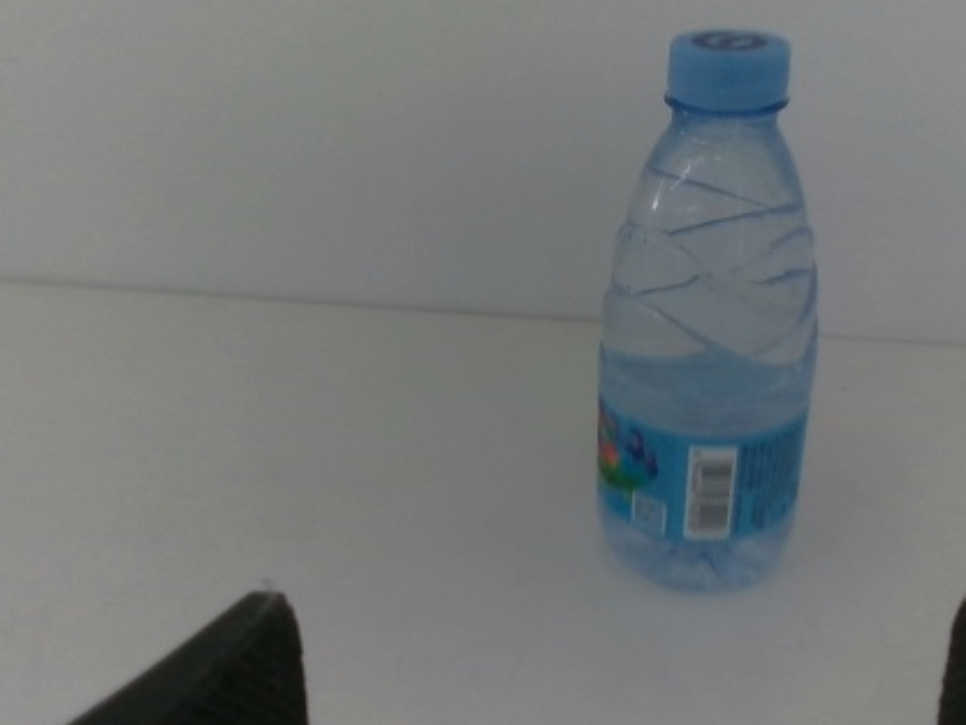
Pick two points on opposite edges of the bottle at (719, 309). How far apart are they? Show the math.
True span ≈ 6.3 cm
Opposite edges: (602, 306), (815, 313)
Span in pixels = √((815 − 602)² + (313 − 306)²) = 213 px
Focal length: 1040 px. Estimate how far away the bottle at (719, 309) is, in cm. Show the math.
Depth = focal length × true span / span in pixels = 1040 × 6.3 / 213 = 30.8 cm
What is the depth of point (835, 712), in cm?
29.4
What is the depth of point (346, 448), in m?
0.41
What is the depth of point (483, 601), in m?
0.33
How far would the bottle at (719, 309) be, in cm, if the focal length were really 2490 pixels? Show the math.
Depth = focal length × true span / span in pixels = 2490 × 6.3 / 213 = 73.6 cm
